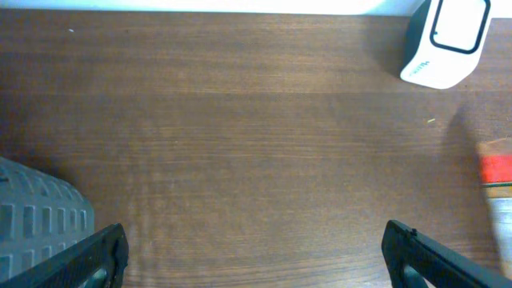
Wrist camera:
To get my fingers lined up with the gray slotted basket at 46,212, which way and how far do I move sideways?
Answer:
0.189 m left.
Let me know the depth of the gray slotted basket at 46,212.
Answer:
Around 0.231 m.
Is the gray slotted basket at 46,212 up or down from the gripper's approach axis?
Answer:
Down.
